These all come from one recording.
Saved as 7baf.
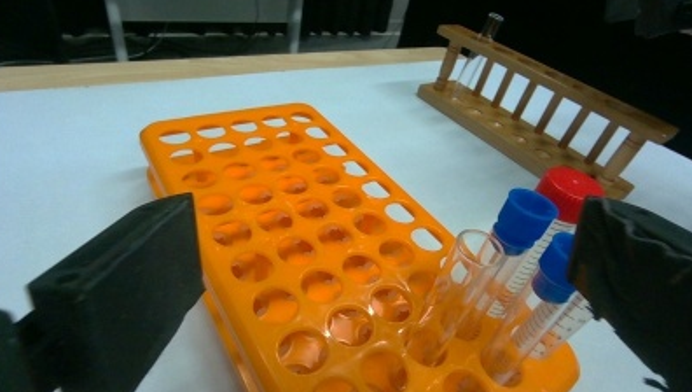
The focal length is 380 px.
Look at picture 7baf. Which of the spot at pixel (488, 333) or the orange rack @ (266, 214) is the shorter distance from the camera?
spot at pixel (488, 333)
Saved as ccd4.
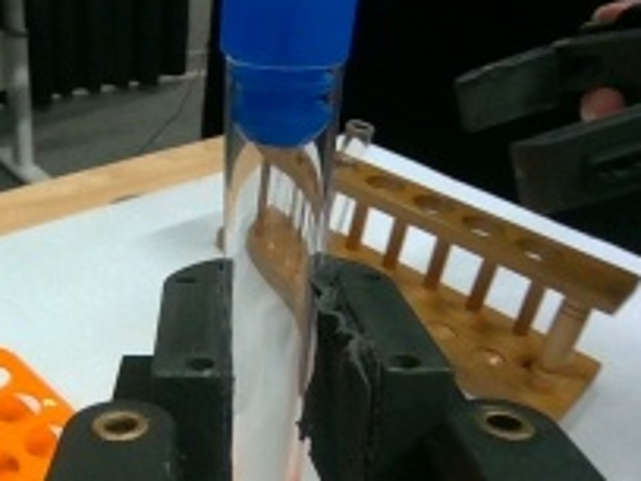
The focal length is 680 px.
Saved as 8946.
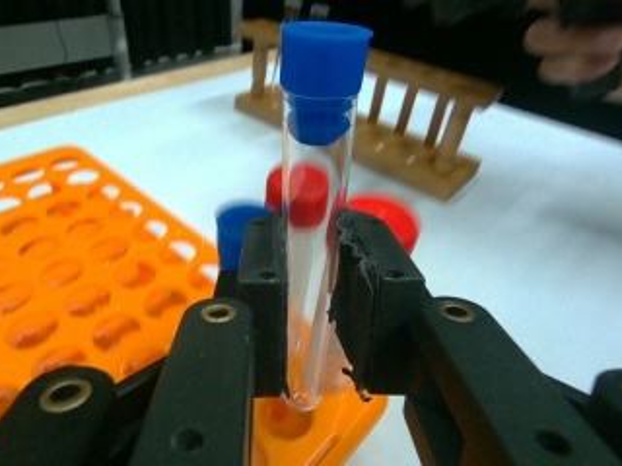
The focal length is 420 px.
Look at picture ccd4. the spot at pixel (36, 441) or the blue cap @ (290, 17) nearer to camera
blue cap @ (290, 17)
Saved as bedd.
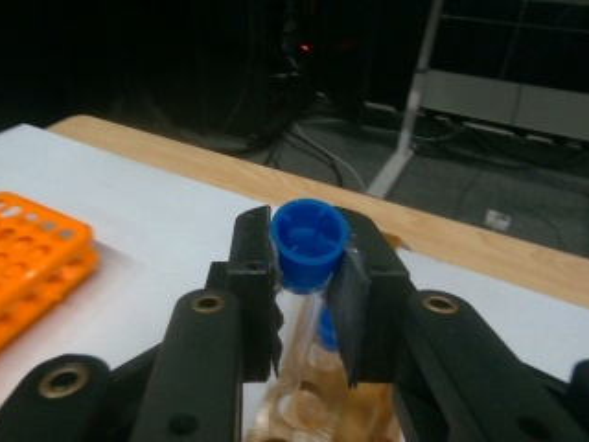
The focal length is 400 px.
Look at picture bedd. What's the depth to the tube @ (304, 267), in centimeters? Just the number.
8.2
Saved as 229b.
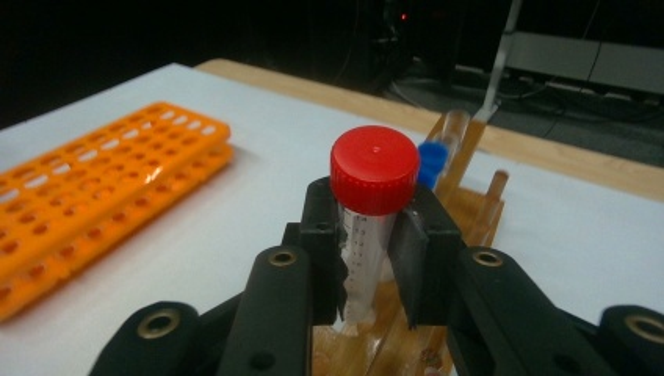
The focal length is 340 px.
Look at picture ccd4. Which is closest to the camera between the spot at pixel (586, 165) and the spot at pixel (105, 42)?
spot at pixel (586, 165)
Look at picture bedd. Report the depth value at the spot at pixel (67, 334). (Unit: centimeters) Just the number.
29.4
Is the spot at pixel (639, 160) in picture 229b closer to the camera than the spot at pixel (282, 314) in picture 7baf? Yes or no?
No.
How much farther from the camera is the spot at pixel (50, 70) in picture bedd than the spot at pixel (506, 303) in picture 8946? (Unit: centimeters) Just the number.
96.0
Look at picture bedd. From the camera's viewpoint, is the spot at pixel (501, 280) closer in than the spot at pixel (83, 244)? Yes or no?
No.
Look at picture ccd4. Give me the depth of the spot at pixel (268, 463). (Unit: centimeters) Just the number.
9.1
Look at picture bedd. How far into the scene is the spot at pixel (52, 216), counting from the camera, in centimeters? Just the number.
32.6
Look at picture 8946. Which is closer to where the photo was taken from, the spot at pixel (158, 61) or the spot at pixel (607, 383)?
spot at pixel (607, 383)
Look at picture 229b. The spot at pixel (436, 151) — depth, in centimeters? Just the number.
17.9
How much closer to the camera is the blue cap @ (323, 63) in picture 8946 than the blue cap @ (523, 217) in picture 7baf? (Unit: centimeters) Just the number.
5.0
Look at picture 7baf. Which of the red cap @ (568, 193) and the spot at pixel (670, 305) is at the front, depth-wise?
spot at pixel (670, 305)
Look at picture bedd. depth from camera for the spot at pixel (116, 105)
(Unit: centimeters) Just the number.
154.9
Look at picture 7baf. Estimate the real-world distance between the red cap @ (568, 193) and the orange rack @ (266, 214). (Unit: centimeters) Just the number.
13.6
